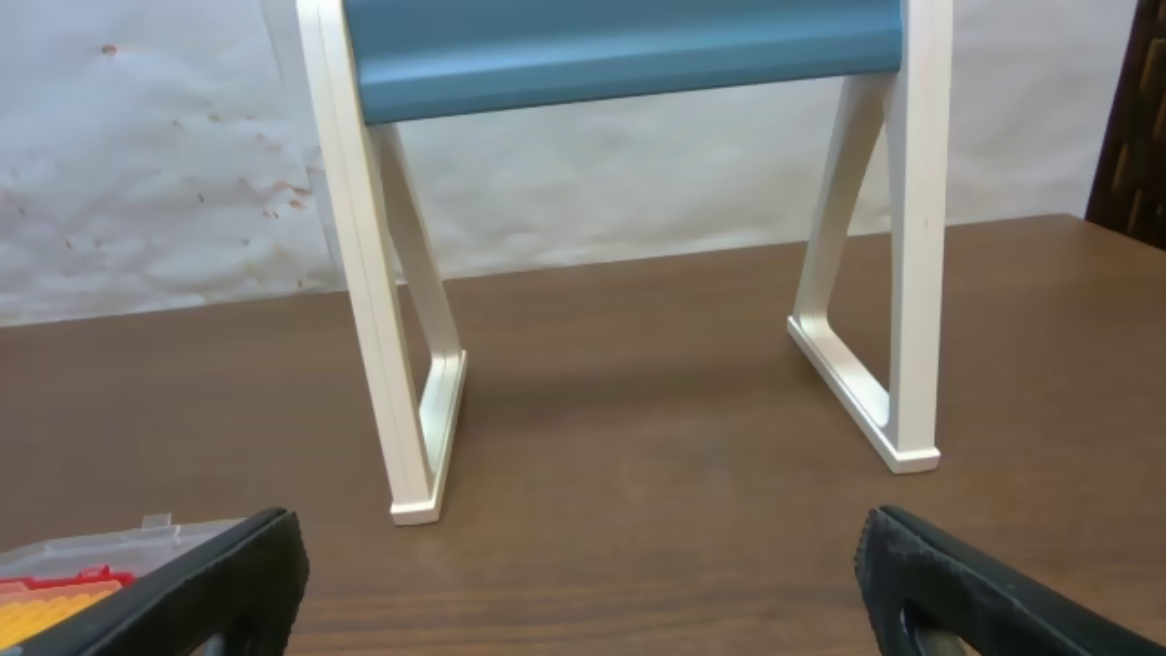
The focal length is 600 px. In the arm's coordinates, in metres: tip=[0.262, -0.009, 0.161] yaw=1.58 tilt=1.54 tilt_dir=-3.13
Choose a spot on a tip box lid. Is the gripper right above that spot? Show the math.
Tip box lid: pixel (110, 543)
Going straight down, the gripper lands: below the picture
Offset right in the picture ≈ -0.292 m
Offset up in the picture ≈ 0.160 m
Picture right, in the arm's axes = (cos(yaw), sin(yaw)) = (cos(1.58), sin(1.58)) = (-0.009, 1.000)
Picture up, in the arm's axes = (-sin(yaw), cos(yaw)) = (-1.000, -0.009)
Move = offset right × picture right + offset up × picture up = -0.292 × (-0.009, 1.000) + 0.160 × (-1.000, -0.009) = (-0.157, -0.293) m
Target = tip + move = (0.262, -0.009) + (-0.157, -0.293) = (0.105, -0.302) m
Distance to move = √((-0.157)² + (-0.293)²) = 0.332 m
Lined up (within 0.02 m)? 0.332 ≥ 0.02, so no
